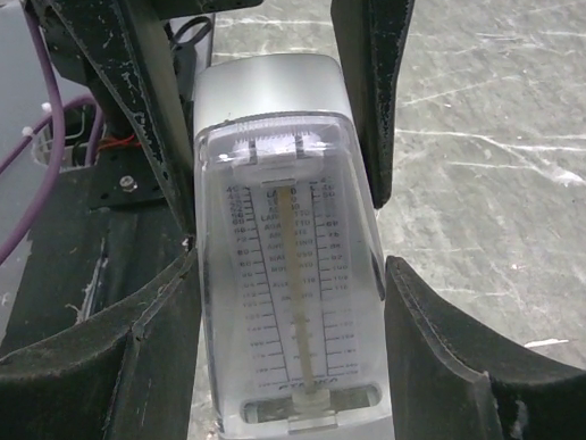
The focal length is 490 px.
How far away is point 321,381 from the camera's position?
155 mm

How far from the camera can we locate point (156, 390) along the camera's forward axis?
97mm

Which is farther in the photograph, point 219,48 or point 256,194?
point 219,48

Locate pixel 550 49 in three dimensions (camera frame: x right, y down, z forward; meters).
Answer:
(0.222, -0.147, 0.408)

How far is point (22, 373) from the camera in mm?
62

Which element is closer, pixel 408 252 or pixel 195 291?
pixel 195 291

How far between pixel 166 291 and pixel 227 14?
0.48m

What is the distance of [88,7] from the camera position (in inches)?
4.60

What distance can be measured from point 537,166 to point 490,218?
5.9 centimetres

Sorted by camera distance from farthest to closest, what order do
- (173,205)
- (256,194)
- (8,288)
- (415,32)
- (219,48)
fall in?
1. (219,48)
2. (415,32)
3. (8,288)
4. (173,205)
5. (256,194)

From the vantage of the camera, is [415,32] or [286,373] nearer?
[286,373]

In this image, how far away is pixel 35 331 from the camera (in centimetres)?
32.5

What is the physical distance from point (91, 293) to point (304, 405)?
226 millimetres

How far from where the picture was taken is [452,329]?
3.50 inches

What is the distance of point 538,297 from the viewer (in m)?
0.28

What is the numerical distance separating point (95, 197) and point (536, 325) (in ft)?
1.05

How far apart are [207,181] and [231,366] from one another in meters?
0.06

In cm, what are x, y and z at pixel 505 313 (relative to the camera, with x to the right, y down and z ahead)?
(12.4, 5.4, 28.2)

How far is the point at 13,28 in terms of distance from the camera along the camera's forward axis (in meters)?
0.58

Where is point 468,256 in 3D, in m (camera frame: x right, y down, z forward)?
(0.111, 0.023, 0.308)

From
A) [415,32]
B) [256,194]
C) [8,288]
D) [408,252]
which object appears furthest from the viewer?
[415,32]

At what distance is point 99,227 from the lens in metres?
0.37
